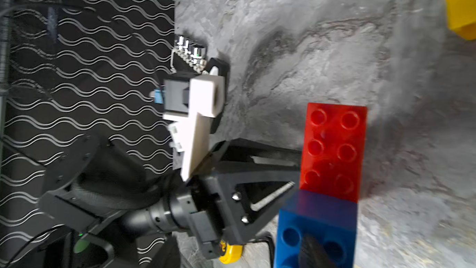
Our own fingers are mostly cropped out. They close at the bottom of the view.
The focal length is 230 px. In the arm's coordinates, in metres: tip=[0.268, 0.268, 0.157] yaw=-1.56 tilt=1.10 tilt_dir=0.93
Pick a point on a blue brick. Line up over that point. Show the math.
Blue brick: at (321, 216)
Going straight down, the gripper lands at: (409, 205)
Offset right in the picture ≈ 0.017 m, ignoring height (the point only appears left of the landing spot because of the viewpoint)
Offset up in the picture ≈ 0.013 m, ignoring height (the point only appears below the landing spot because of the viewpoint)
Picture right, in the arm's axes = (cos(yaw), sin(yaw)) = (cos(-1.56), sin(-1.56)) = (0.011, -1.000)
Picture up, in the arm's axes = (-sin(yaw), cos(yaw)) = (1.000, 0.011)
Move = offset right * picture right + offset up * picture up = 0.017 * (0.011, -1.000) + 0.013 * (1.000, 0.011) = (0.013, -0.017) m
Goal = tip + move = (0.268, 0.268) + (0.013, -0.017) = (0.281, 0.251) m
Distance to move = sqrt(0.013^2 + (-0.017)^2) = 0.021 m
Lined up before the move (within 0.02 m)? 0.021 >= 0.02, so no
